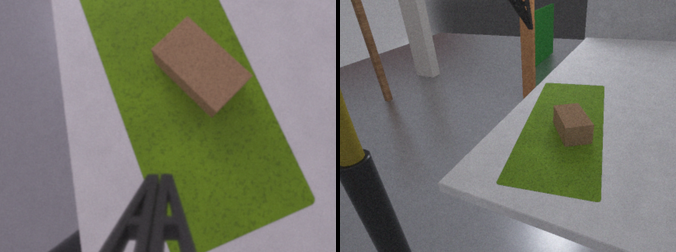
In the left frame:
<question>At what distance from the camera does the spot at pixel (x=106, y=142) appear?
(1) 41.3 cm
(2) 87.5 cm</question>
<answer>1</answer>
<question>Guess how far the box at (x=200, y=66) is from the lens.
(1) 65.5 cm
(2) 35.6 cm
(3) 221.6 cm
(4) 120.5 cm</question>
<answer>2</answer>
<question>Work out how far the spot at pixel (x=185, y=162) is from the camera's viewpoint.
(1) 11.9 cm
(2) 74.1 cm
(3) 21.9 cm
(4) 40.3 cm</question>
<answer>4</answer>
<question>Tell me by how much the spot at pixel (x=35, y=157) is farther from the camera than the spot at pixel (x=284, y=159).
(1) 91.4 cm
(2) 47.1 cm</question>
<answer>1</answer>
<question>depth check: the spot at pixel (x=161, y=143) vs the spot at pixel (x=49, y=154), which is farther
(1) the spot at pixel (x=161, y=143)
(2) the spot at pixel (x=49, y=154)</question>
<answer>2</answer>
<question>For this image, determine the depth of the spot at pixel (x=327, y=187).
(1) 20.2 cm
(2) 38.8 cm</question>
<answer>2</answer>
